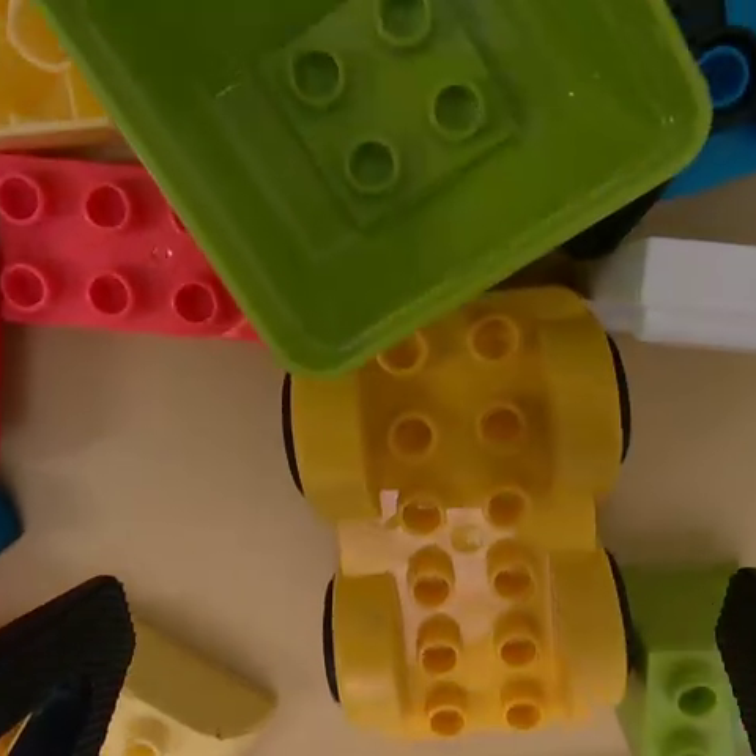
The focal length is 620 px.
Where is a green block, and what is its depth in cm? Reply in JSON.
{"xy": [367, 158], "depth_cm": 10.1}
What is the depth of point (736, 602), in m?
0.091
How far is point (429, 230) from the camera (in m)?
0.097
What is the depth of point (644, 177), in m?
0.083
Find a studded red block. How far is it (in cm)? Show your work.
Position in the image: (98, 251)
Endpoints: (117, 330), (130, 165)
Span in the image = sqrt((130 - 117)**2 + (330 - 165)**2) = 166 px
Real span ~ 3.2 cm
Distance from the camera = focal length * real span / span in the image = 620 * 3.2 / 166 = 12.0 cm
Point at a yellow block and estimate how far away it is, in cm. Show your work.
Position in the image: (459, 460)
Endpoints: (340, 541), (600, 495)
Span in the image = sqrt((600 - 340)**2 + (541 - 495)**2) = 264 px
Real span ~ 5.0 cm
Distance from the camera = focal length * real span / span in the image = 620 * 5.0 / 264 = 11.7 cm
